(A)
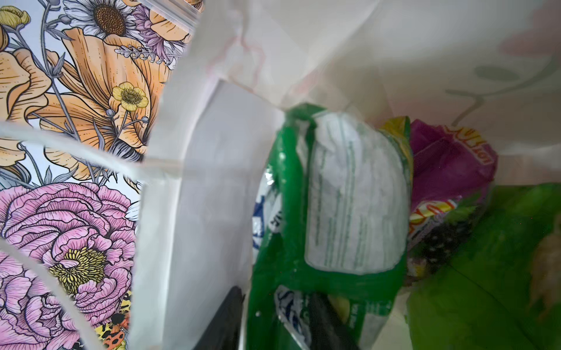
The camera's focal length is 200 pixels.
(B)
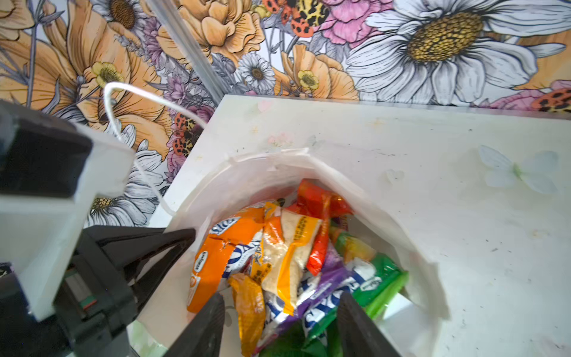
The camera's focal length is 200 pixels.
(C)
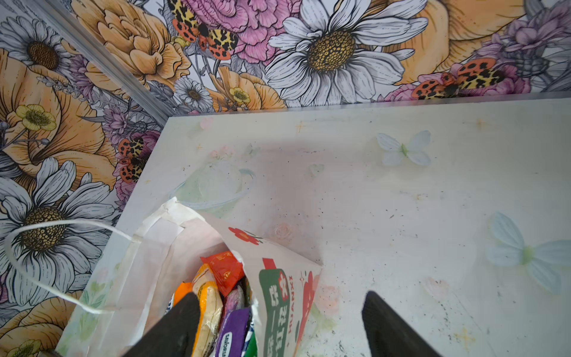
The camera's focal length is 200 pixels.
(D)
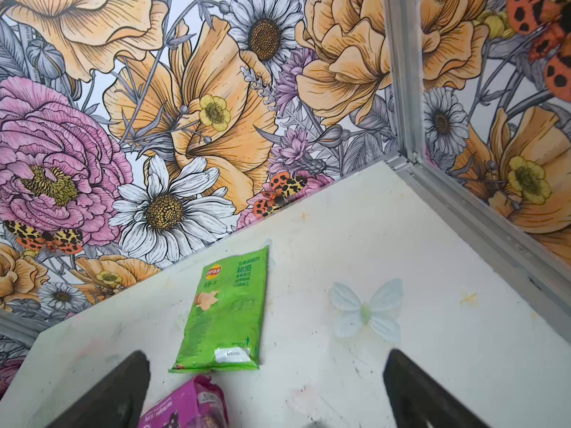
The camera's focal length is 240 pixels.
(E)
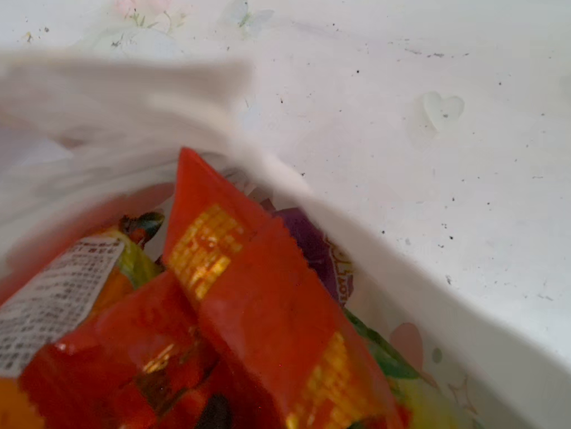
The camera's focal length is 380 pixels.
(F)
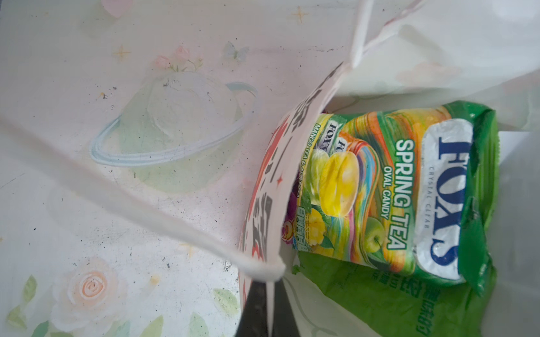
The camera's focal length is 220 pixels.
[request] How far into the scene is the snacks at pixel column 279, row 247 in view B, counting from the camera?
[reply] 19.9 cm.
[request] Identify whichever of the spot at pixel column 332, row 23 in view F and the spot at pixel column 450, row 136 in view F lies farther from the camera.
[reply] The spot at pixel column 332, row 23 in view F.
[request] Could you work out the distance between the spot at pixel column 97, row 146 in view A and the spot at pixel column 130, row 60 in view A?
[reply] 19.7 cm.
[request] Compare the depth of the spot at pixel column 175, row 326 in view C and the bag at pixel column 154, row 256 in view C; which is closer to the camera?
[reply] The spot at pixel column 175, row 326 in view C.
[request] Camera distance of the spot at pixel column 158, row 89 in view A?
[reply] 49.1 cm.
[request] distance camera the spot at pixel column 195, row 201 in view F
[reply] 33.5 cm.
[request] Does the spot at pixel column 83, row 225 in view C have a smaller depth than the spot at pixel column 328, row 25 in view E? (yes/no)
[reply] No.
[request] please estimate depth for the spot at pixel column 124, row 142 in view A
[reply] 45.6 cm.
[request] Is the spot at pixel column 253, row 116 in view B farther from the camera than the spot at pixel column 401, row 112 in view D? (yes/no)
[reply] Yes.
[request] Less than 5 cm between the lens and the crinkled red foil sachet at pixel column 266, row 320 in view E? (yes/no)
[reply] No.
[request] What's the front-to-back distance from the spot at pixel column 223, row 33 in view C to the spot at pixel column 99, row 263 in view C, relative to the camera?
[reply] 12.3 cm.
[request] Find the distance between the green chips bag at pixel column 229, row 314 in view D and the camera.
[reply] 41.7 cm.
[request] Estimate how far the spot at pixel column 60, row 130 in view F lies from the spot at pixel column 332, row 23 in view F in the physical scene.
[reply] 50.3 cm.
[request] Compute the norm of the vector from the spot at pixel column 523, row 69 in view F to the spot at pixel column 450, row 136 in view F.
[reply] 4.6 cm.
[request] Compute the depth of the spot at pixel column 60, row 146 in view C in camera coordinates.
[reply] 52.2 cm.
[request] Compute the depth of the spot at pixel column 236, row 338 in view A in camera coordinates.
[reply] 7.7 cm.
